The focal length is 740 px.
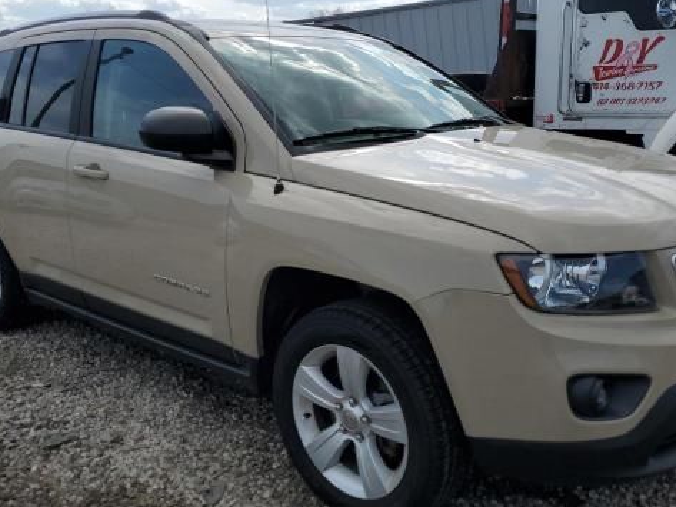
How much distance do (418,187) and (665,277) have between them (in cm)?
78

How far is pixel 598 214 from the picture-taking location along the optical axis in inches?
85.3

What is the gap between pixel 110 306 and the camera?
11.7ft

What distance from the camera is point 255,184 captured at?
2774mm

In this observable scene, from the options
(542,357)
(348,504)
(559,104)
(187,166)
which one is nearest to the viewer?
(542,357)

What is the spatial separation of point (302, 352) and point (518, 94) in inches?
198

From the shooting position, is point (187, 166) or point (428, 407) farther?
point (187, 166)

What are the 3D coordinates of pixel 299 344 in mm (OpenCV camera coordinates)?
(-134, 319, 2596)

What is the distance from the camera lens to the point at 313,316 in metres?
2.56

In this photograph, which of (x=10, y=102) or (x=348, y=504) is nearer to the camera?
(x=348, y=504)

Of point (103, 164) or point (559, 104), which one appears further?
point (559, 104)

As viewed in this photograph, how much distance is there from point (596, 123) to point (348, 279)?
4706mm

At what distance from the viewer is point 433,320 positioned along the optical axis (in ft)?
7.21

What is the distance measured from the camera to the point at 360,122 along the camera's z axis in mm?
3066

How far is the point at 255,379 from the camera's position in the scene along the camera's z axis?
114 inches

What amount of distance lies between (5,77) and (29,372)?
1.73m

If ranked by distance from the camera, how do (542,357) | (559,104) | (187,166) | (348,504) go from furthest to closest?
(559,104), (187,166), (348,504), (542,357)

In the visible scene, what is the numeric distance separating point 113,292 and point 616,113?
465 cm

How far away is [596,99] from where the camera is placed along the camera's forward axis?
638 cm

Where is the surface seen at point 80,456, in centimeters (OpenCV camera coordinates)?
(-109, 86, 317)

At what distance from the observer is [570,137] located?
3.37 metres

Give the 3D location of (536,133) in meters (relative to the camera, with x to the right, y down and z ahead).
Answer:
(0.91, -0.55, 3.38)

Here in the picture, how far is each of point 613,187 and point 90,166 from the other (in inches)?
91.4
